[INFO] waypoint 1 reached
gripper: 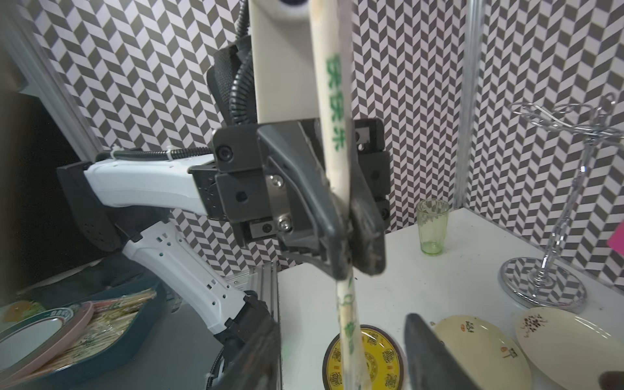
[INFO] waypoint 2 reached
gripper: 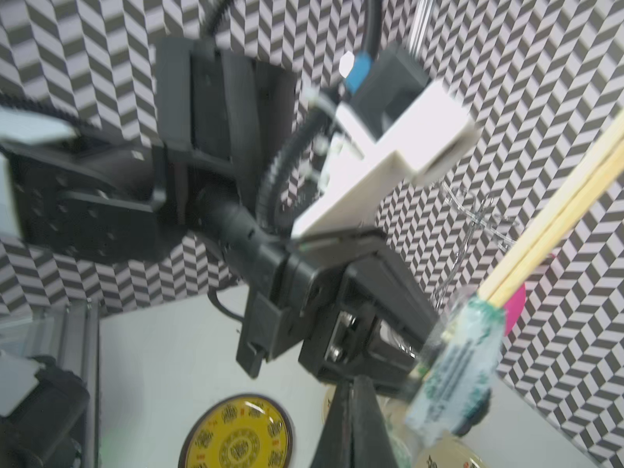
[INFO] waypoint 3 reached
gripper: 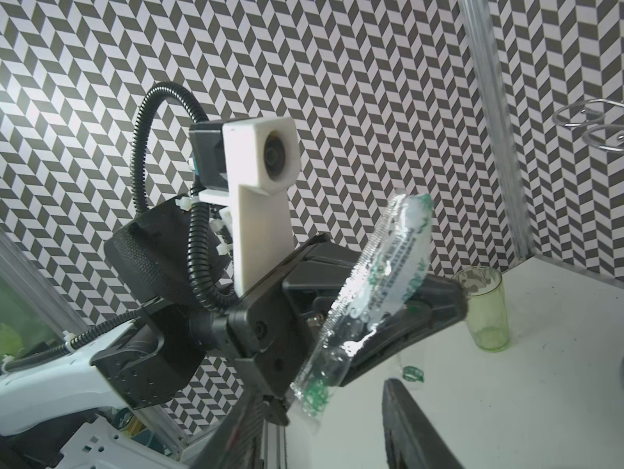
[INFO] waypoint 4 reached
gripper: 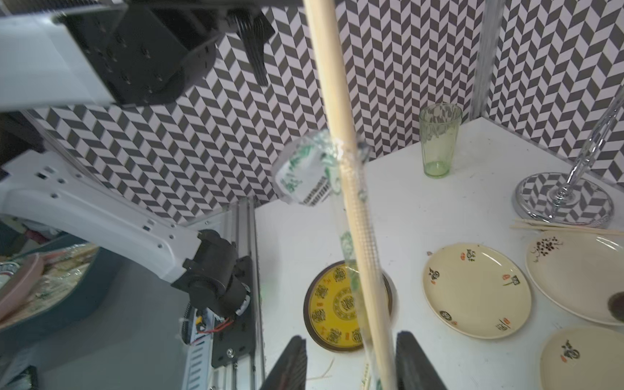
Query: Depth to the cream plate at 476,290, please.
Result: 0.363 m
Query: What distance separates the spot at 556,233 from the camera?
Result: 0.387 m
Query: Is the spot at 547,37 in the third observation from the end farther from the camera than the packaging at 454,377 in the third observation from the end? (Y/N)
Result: Y
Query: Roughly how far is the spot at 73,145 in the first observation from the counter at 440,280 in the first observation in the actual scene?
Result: 0.874 m
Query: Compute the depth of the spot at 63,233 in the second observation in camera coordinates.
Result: 0.161 m
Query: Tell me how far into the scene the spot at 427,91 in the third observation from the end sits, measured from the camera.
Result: 0.095 m
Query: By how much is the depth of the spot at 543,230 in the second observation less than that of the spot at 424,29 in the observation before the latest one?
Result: 0.437 m
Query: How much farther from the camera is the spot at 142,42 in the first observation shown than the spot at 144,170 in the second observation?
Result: 0.278 m
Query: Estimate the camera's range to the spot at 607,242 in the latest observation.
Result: 0.355 m
